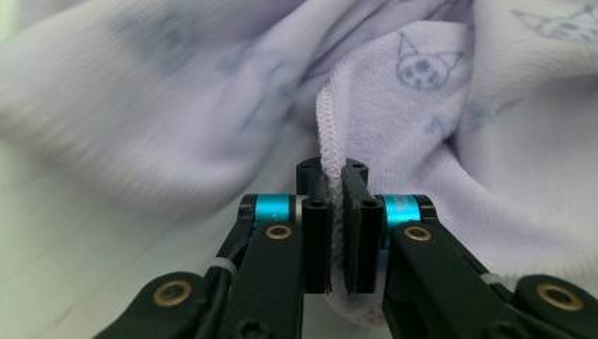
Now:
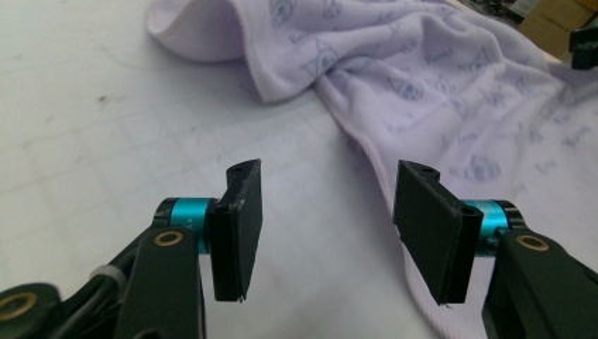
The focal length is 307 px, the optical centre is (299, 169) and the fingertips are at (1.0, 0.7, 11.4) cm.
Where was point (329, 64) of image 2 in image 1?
[291, 89]
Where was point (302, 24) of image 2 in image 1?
[235, 31]
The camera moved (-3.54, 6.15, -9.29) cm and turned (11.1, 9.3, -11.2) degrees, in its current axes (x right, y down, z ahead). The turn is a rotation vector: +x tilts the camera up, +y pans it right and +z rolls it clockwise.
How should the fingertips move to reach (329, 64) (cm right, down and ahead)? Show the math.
Match in image 1: (291, 89)
Lens distortion: small
Corrected for the turn = (291, 89) rotated by (-11.1, -9.3, 11.2) degrees = (252, 144)
Parallax in y = 144 - 64 = 80 px
Pixels from centre = 144 - 169 = -25 px
Depth = (focal length * move down - pixels from centre * move ahead) / parallax = (307 * 6.15 - (-25) * (-9.29)) / 80 = (1888.05 - 232.25) / 80 = 1655.8 / 80 = 20.7 cm
Right of the camera = (x - centre x) * depth / focal length = (329 - 299) * 20.7 / 307 = 2.0 cm
Down from the camera = (y - centre y) * depth / focal length = (64 - 169) * 20.7 / 307 = -7.1 cm
Offset = (right, down, depth) - fingertips = (2.0, -7.1, 20.7) - (1.0, 0.7, 11.4) = (1.0, -7.8, 9.3) cm
Would closing now pinch that exact spot? no
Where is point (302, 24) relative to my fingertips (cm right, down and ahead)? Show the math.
Match in image 1: (235, 31)
Lens distortion: small
Corrected for the turn = (235, 31) rotated by (-11.1, -9.3, 11.2) degrees = (209, 79)
Parallax in x = 209 - 302 = -93 px
Pixels from centre = 209 - 299 = -90 px
Depth = (focal length * move right - pixels from centre * move ahead) / parallax = (307 * (-3.54) - (-90) * (-9.29)) / (-93) = (-1086.78 - 836.1) / (-93) = -1922.88 / (-93) = 20.7 cm
Right of the camera = (x - centre x) * depth / focal length = (302 - 299) * 20.7 / 307 = 0.2 cm
Down from the camera = (y - centre y) * depth / focal length = (24 - 169) * 20.7 / 307 = -9.8 cm
Offset = (right, down, depth) - fingertips = (0.2, -9.8, 20.7) - (1.0, 0.7, 11.4) = (-0.8, -10.5, 9.3) cm
Would closing now pinch that exact spot? no
